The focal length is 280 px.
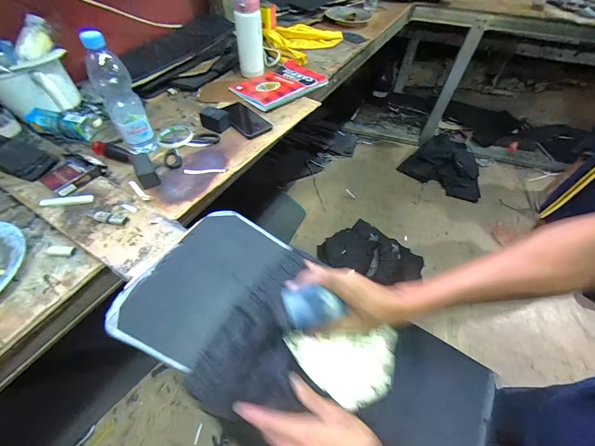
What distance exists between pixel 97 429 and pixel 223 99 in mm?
1172

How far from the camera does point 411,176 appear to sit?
5.536 ft

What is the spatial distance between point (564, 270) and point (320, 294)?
0.28 m

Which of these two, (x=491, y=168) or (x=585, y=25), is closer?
(x=585, y=25)

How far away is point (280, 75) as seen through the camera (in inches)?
33.09

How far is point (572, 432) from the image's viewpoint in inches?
14.26

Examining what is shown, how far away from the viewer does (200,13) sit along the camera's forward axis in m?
1.02

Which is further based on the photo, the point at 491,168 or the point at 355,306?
the point at 491,168

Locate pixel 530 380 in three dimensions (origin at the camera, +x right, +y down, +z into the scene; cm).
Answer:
(95.0, 64.2, 112.7)

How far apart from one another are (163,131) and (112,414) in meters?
1.00

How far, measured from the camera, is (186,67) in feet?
2.63

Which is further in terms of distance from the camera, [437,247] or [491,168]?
[491,168]

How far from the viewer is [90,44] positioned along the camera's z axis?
478 millimetres

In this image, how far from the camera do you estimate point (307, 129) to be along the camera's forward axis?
69.69 inches

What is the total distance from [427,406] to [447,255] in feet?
4.15

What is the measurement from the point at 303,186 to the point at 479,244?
1.00 metres

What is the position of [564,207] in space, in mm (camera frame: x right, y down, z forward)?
(1108, -63, 1147)

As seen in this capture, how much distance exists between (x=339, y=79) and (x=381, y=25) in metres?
0.41

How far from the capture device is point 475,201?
1.61m

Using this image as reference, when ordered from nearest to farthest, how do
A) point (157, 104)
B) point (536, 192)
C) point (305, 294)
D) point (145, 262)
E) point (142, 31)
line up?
1. point (305, 294)
2. point (145, 262)
3. point (157, 104)
4. point (142, 31)
5. point (536, 192)

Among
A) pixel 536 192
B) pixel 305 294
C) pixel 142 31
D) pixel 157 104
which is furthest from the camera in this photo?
pixel 536 192

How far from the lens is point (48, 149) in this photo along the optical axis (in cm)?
59.9

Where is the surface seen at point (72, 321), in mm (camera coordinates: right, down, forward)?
(-403, 176, 496)
